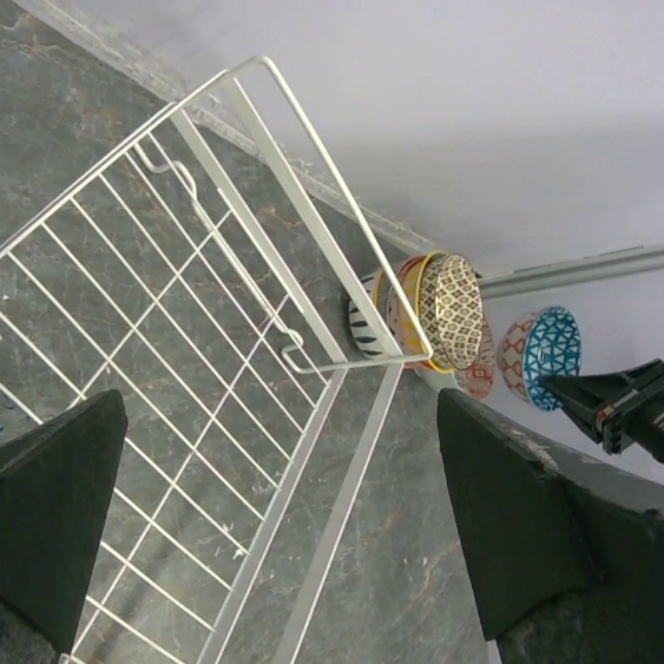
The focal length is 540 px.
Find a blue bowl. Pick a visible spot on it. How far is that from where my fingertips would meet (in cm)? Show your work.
Where the fingertips would meet: at (278, 401), depth: about 14.9 cm
Blue bowl: at (552, 346), depth: about 59.0 cm
Forward = object depth - fingertip depth = 59.0 - 14.9 = 44.1 cm
Right of the fingertips: about 29.4 cm
Down from the fingertips: about -0.2 cm
Distance = sqrt(forward^2 + right^2 + down^2) = sqrt(44.1^2 + 29.4^2 + (-0.2)^2) = 53.0 cm
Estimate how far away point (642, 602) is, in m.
0.063
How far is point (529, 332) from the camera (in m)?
0.572
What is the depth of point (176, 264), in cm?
42.1
